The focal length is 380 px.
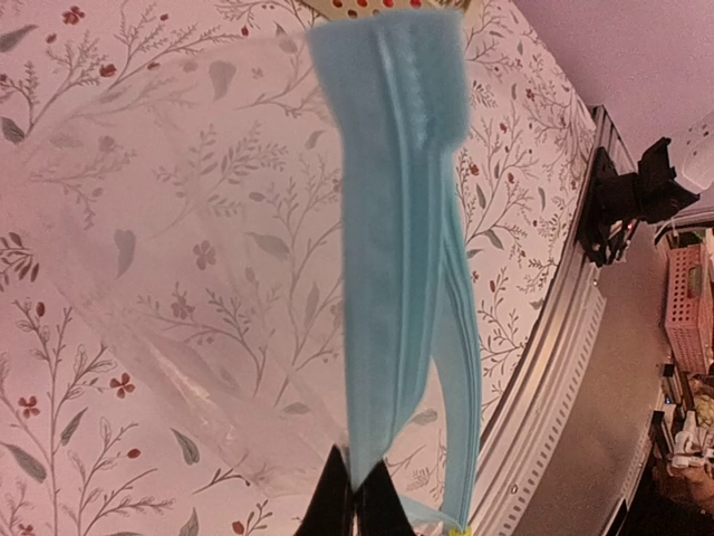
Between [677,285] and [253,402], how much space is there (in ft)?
2.732

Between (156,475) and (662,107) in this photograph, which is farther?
(662,107)

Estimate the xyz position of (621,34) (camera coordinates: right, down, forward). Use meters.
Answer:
(0.412, -0.351, 0.409)

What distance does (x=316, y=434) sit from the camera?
0.774 ft

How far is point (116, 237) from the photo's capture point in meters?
0.189

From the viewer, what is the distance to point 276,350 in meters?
0.230

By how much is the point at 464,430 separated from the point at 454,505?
7.3 centimetres

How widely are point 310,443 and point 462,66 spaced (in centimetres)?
37.1

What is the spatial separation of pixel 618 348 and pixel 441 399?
1.225 ft

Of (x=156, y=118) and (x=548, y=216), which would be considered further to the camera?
(x=548, y=216)

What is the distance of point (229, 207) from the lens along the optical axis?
8.83 inches

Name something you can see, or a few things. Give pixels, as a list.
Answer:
- zipper (391, 279)

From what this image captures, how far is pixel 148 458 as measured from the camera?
0.183m

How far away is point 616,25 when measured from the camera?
0.405 m

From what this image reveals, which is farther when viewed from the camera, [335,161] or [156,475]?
[335,161]

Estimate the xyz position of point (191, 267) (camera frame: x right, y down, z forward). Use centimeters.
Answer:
(-9.5, 0.3, 21.0)

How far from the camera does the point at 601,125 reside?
1.710 feet

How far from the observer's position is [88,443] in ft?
0.545
